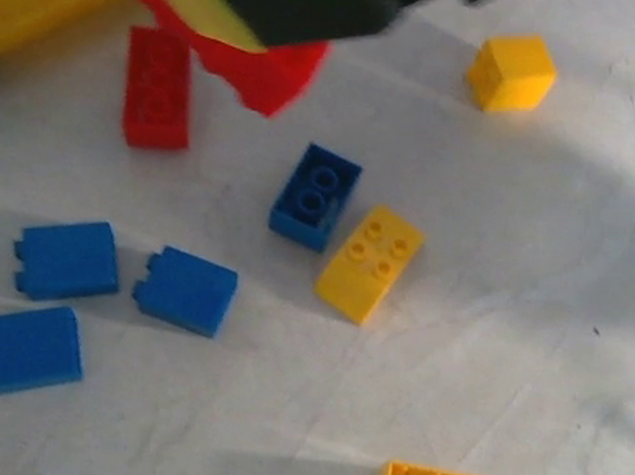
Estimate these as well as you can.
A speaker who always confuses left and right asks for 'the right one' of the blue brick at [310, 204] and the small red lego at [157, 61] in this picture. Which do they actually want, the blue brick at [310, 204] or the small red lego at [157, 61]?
the small red lego
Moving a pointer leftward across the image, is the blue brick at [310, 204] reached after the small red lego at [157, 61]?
no
